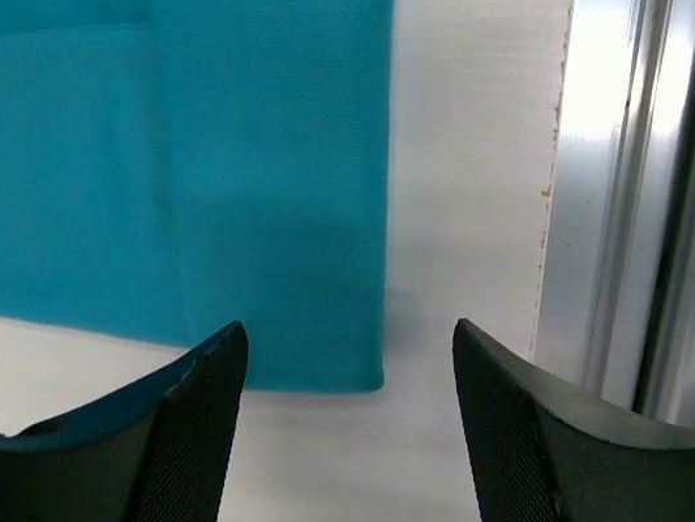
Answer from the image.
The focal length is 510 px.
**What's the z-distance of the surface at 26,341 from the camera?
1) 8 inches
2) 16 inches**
1) 8 inches

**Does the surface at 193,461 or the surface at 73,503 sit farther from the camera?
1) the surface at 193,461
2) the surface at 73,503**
1) the surface at 193,461

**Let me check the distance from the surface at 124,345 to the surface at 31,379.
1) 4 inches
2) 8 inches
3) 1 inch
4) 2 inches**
4) 2 inches

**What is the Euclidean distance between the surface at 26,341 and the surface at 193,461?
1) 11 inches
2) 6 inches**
2) 6 inches

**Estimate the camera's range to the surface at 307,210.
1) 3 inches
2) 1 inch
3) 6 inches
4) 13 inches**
3) 6 inches

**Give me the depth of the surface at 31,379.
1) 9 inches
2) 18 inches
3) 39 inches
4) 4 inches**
1) 9 inches

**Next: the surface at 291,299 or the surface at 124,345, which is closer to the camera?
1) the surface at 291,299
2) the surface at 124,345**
1) the surface at 291,299

